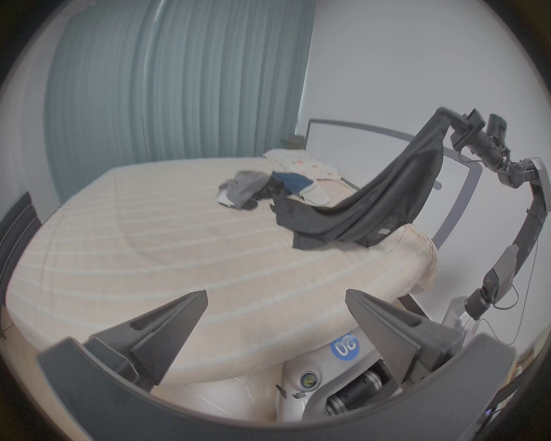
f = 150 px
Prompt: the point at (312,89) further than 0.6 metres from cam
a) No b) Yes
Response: b

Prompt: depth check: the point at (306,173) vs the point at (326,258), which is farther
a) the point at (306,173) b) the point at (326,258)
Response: a

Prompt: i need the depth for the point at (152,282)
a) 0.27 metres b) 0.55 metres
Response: a

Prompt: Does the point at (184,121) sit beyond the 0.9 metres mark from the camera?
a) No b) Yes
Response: b

